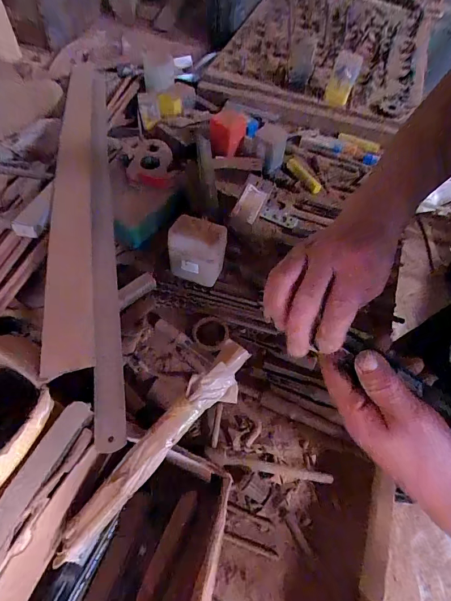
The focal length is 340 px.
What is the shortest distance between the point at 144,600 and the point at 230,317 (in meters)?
0.346

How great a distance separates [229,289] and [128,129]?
408 mm

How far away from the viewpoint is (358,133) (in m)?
0.787

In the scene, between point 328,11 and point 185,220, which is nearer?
point 185,220

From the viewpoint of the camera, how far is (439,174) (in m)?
0.372

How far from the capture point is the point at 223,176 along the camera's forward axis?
668 mm

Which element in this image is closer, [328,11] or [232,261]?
[232,261]

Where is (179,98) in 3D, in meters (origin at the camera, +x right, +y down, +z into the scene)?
(-0.096, -0.428, 0.725)

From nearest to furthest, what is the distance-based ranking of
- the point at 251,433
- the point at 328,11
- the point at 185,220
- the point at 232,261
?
the point at 251,433 → the point at 185,220 → the point at 232,261 → the point at 328,11

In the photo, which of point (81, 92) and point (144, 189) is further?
point (81, 92)

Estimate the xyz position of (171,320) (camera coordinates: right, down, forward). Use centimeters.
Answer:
(-8.2, 3.1, 52.7)

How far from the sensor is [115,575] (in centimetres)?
35.1

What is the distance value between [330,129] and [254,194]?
330 millimetres

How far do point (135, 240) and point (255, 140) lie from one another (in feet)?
1.045

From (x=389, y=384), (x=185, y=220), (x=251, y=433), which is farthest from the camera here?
(x=185, y=220)

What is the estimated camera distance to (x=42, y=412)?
1.031 feet

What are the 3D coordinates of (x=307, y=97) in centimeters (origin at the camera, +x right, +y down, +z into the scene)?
(19.1, -47.0, 79.5)

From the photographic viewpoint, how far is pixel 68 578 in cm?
32.4

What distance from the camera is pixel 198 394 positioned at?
0.329 meters

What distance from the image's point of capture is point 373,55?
0.882 m

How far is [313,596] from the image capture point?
14.47 inches

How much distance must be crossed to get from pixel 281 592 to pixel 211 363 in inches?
10.67

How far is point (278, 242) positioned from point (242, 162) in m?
0.188
